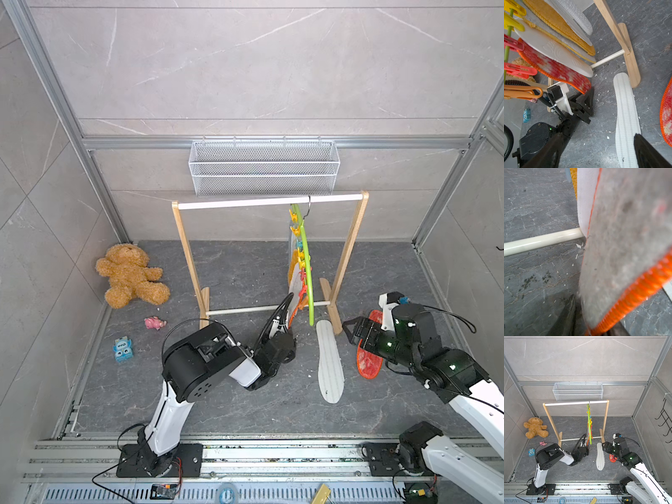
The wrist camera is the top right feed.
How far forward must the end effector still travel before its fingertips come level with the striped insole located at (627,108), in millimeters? Approximately 156 mm
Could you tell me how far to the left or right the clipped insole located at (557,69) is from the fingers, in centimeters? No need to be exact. 9 cm left
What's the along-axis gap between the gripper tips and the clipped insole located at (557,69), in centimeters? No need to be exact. Approximately 13 cm
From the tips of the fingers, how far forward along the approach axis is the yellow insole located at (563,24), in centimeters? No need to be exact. Approximately 22 cm
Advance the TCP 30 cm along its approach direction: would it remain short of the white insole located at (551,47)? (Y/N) N
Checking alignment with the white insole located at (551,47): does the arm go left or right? Left
